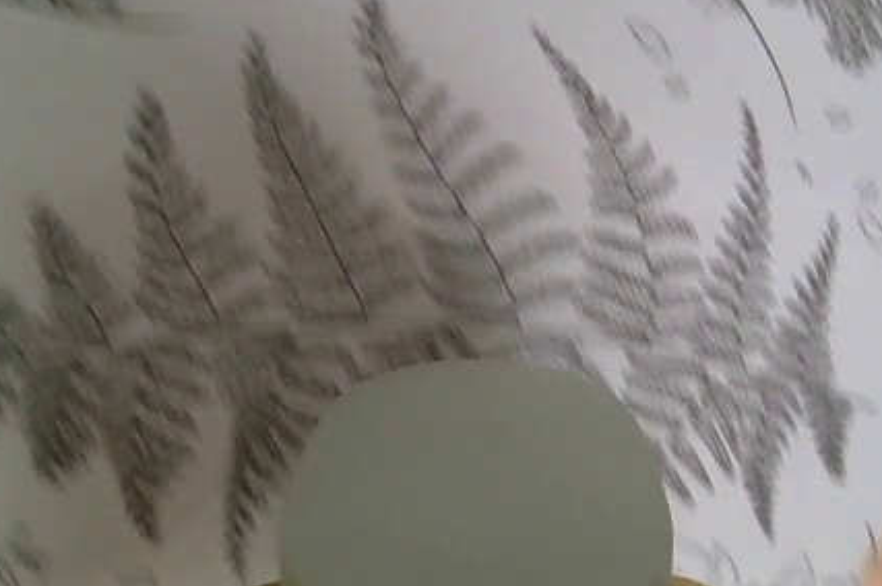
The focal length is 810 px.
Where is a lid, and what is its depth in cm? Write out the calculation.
Position in the image: (476, 523)
Edge pixels: (281, 542), (670, 542)
Size in the image = 670 − 281 = 389 px
Real size ≈ 3.6 cm
Depth = focal length × real size / size in the image = 810 × 3.6 / 389 = 7.5 cm
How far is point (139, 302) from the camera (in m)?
0.111
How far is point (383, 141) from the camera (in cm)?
12.5
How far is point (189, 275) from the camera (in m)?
0.113
